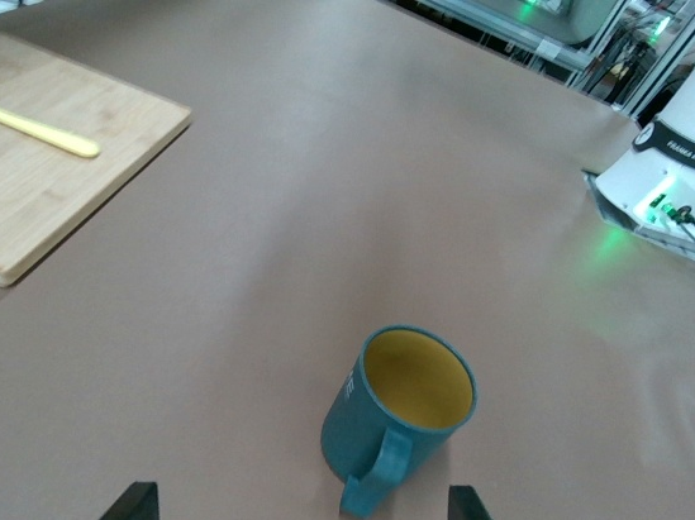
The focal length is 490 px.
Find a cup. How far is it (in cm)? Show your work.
Position in the image: (409, 392)
Endpoints: (329, 464), (451, 346)
Apparent size = √((451 − 329)² + (464 − 346)²) = 170 px
Actual size ≈ 11.6 cm
Depth = focal length × actual size ÷ apparent size = 490 × 11.6 ÷ 170 = 33.4 cm
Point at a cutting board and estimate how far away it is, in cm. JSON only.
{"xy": [6, 195], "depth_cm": 40.6}
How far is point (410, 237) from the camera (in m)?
0.58
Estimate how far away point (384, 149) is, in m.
0.72
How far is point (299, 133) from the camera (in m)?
0.67
